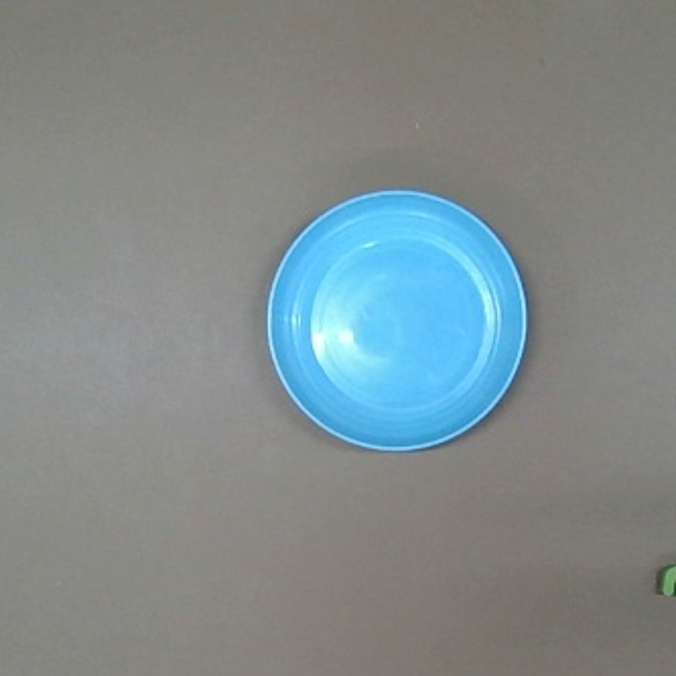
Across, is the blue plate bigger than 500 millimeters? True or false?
false
